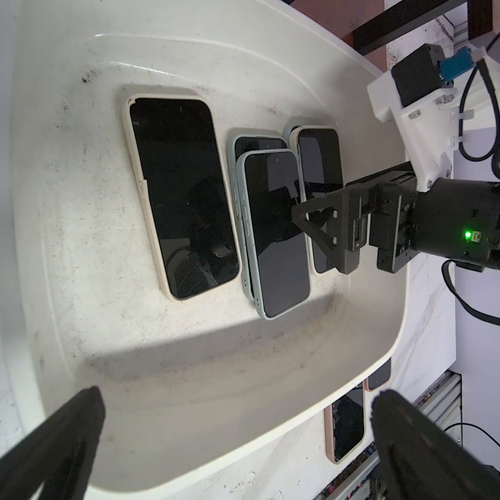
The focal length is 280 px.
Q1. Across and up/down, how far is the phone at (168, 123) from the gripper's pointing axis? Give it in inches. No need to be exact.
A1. 2 in to the left, 3 in up

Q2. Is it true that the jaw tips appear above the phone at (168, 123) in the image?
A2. no

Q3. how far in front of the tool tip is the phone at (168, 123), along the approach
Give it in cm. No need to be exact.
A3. 17 cm

